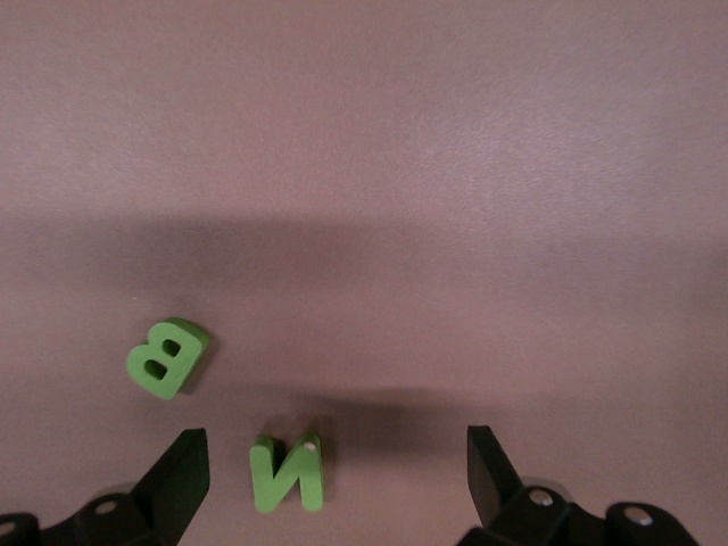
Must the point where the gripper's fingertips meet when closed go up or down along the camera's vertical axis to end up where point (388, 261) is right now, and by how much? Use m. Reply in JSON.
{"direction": "up", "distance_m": 0.065}

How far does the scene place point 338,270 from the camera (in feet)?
0.592

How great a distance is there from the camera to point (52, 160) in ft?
0.579

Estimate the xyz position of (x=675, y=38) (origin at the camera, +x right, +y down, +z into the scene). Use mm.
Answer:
(116, -89, 164)

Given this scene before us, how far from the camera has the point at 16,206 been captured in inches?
7.08

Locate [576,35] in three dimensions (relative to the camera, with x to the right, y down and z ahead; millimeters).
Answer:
(79, -90, 165)

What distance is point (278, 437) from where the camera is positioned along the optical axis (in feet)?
0.632

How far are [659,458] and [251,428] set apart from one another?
178 mm

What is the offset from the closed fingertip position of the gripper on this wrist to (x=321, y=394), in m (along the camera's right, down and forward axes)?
(-0.009, -0.008, 0.025)

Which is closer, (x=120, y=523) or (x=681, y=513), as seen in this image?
(x=120, y=523)

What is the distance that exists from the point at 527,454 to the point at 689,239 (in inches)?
4.38

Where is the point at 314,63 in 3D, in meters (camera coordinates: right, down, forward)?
(-0.020, -0.081, 0.168)

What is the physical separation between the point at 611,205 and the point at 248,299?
0.152 metres

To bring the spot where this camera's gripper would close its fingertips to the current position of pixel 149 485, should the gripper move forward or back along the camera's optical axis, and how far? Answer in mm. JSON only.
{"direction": "back", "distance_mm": 50}

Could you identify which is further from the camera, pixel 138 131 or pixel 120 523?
pixel 138 131

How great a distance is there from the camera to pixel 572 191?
0.173m

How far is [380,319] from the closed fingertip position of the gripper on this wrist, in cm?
4.9

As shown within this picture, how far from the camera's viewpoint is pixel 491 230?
0.579ft

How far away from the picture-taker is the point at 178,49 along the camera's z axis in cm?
16.9

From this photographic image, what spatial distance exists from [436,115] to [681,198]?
10.3 centimetres

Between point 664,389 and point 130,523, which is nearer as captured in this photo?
point 130,523

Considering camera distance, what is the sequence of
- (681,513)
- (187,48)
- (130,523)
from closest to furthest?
(130,523), (187,48), (681,513)

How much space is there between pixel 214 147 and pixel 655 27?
174mm

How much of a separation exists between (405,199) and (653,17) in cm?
11.4

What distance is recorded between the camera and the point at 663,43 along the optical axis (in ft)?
0.539

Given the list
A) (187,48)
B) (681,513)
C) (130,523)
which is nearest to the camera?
(130,523)

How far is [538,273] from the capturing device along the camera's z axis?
0.586ft
